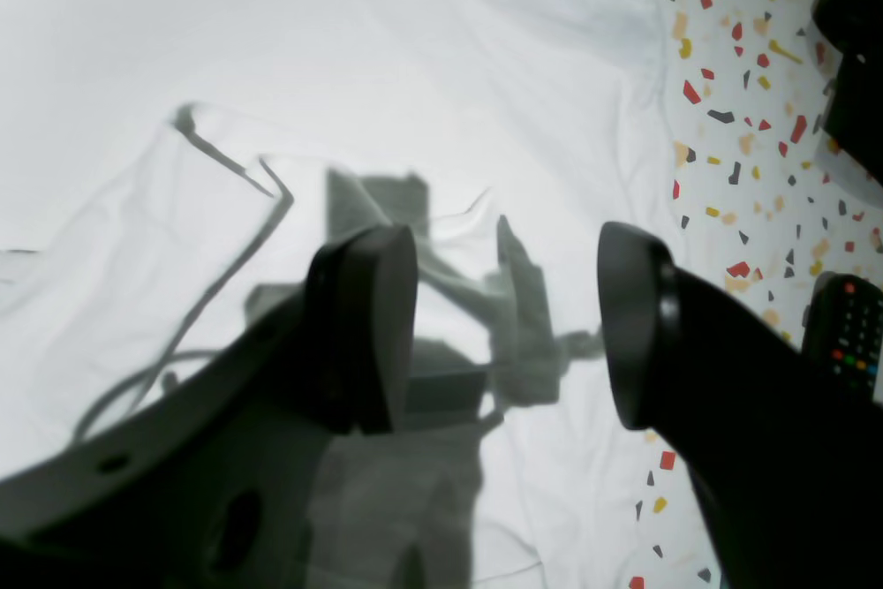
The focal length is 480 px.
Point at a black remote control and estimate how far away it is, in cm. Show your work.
Position in the image: (841, 343)
Opposite edges: (806, 328), (881, 341)
Apparent size = √((881 − 806)² + (341 − 328)²) = 76 px
Physical size ≈ 4.8 cm
Distance from the camera = focal length × physical size / apparent size = 480 × 4.8 / 76 = 30.3 cm
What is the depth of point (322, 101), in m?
0.207
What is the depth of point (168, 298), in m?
0.182
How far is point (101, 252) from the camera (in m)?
0.175
